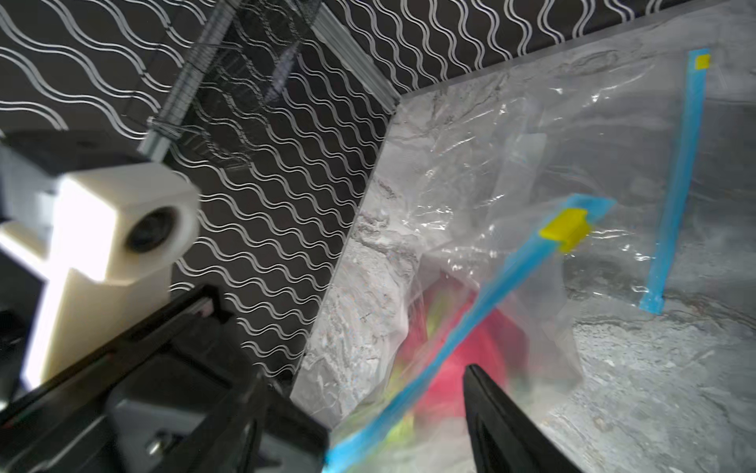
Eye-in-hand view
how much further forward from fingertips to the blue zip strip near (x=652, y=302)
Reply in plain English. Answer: For the fingertips to be even with the blue zip strip near (x=652, y=302), the arm must advance 0.145 m.
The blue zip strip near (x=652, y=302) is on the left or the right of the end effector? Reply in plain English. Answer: The blue zip strip near (x=652, y=302) is positioned to the gripper's right.
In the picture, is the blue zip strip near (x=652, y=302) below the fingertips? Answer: No.
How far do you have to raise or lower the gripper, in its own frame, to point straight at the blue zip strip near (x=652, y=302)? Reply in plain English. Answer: The TCP, moving up or down in the end effector's frame to center on the blue zip strip near (x=652, y=302), needs to go 0.087 m down.
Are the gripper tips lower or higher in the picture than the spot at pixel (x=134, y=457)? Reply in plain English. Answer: In the picture, the gripper tips appear higher than the spot at pixel (x=134, y=457).
